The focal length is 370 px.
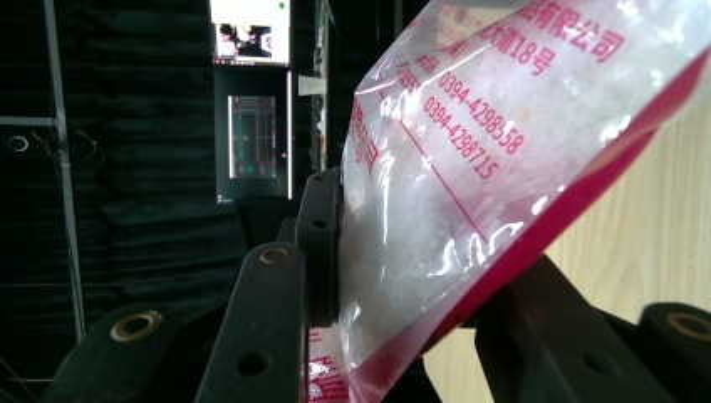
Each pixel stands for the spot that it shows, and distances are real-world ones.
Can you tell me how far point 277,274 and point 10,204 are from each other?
8.523 feet

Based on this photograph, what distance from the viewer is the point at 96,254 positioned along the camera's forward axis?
2.003 meters

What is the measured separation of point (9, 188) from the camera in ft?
6.269

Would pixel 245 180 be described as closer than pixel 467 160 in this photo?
No

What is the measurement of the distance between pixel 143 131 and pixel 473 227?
2.204m

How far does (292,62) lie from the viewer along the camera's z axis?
161.1cm

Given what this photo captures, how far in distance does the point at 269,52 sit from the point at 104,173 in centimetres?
113.8

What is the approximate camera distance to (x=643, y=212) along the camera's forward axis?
0.218m

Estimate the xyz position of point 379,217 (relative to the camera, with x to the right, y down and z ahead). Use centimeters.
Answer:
(0.5, 0.4, 8.2)

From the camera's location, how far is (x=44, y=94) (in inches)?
72.66

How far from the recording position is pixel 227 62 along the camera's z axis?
5.228 feet

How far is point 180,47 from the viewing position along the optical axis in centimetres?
184.8

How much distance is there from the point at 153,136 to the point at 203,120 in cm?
28.2

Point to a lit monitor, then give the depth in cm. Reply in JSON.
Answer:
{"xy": [249, 32], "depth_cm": 157.7}

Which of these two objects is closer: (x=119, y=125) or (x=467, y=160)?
(x=467, y=160)

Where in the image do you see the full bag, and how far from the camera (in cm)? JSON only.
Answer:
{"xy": [503, 126], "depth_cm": 6.5}

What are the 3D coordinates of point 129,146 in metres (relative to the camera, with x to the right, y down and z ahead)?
(-1.196, -0.291, 1.922)

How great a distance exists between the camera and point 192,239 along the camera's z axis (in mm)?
2037
